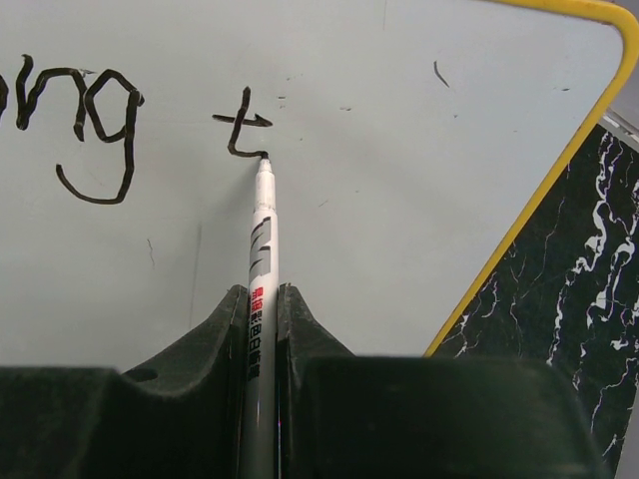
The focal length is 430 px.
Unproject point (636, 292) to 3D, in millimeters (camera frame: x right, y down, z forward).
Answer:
(344, 58, 493)

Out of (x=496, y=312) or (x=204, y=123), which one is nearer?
(x=204, y=123)

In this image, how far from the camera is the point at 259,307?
13.2cm

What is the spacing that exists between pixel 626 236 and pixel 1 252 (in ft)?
1.911

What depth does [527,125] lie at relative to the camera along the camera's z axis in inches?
7.50

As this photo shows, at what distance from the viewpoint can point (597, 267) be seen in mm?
482

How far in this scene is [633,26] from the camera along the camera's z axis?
0.171 meters

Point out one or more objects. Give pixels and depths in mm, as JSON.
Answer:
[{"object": "whiteboard", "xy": [421, 150], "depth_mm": 190}]

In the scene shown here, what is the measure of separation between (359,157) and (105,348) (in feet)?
0.637

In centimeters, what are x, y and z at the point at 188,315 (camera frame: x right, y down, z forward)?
(-7.7, 4.5, 24.7)

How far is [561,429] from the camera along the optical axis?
32 millimetres

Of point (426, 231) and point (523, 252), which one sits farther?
point (523, 252)

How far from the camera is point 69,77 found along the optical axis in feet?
0.480

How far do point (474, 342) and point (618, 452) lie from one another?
19.1 centimetres

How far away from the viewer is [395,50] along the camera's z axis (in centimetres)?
16.0

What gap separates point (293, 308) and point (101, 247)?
0.431 feet

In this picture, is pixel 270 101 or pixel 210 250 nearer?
pixel 270 101

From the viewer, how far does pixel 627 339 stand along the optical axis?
0.477 m
